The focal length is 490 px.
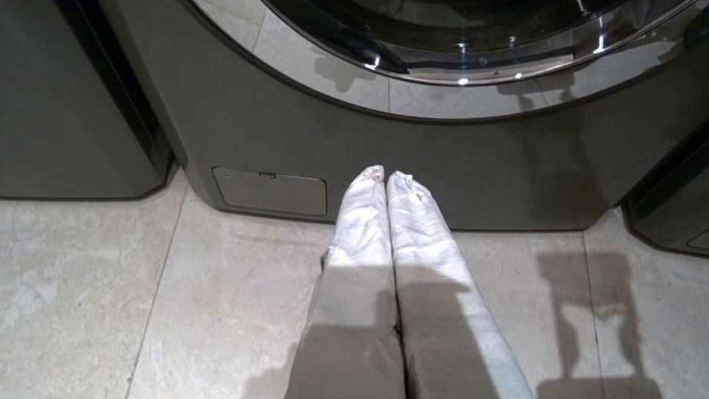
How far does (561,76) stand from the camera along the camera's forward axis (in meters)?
0.48

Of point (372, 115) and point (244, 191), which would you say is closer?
point (372, 115)

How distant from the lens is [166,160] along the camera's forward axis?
0.79 meters

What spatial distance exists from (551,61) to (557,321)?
42.8 cm

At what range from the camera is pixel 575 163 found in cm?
62.2

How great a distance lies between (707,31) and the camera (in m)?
0.43

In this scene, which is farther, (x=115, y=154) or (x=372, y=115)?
(x=115, y=154)

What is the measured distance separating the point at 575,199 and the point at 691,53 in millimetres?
277

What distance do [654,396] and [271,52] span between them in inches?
26.77

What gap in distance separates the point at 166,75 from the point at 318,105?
16.4cm

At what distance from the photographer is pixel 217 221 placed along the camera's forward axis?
798mm

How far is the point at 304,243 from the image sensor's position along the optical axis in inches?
30.87

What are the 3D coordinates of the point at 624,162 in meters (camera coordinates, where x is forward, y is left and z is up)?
(0.620, -0.333, 0.046)

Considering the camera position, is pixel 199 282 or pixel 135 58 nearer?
pixel 135 58

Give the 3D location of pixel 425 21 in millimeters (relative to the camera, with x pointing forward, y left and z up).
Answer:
(459, -64, 163)

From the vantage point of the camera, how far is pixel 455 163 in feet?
2.04

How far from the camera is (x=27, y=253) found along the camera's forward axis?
758 millimetres

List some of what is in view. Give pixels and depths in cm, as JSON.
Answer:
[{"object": "pale tiled floor", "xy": [48, 304], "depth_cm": 72.0}]
